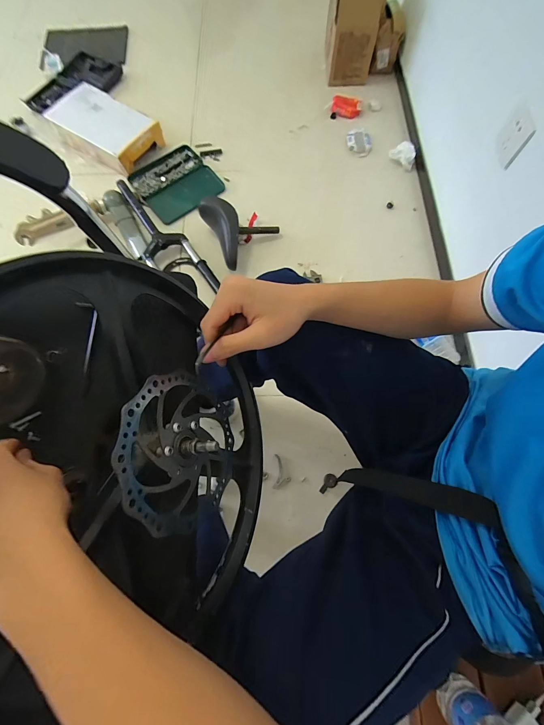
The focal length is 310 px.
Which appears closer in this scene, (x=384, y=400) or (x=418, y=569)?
(x=418, y=569)

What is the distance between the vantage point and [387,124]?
1090 millimetres

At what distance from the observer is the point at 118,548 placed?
1.148ft

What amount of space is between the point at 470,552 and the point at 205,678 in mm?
328

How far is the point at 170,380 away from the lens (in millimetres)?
309

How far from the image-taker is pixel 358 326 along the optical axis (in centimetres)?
37.7

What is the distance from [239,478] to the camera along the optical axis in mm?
459

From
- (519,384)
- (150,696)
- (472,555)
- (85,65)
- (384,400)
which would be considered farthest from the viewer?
(85,65)

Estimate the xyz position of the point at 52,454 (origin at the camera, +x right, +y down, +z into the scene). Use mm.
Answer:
(-254, 106, 362)

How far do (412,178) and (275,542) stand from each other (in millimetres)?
1159

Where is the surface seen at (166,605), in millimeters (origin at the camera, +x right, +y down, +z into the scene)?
(-113, 261, 335)

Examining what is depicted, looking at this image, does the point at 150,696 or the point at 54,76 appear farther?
the point at 54,76

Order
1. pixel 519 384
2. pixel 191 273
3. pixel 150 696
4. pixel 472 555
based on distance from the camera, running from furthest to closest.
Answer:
pixel 191 273 → pixel 472 555 → pixel 519 384 → pixel 150 696

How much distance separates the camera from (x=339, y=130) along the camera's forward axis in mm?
1100

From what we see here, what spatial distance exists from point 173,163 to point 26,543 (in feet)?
3.920

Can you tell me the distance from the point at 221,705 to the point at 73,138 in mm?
1484

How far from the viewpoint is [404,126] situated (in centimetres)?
108.1

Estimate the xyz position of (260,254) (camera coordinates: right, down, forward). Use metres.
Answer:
(-0.038, -0.340, 0.987)

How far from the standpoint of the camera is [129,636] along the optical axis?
7.58 inches

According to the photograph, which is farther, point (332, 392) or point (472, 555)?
point (332, 392)

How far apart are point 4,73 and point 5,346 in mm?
1684

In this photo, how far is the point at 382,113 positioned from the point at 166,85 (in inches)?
36.23

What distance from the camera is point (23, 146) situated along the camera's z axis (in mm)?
285
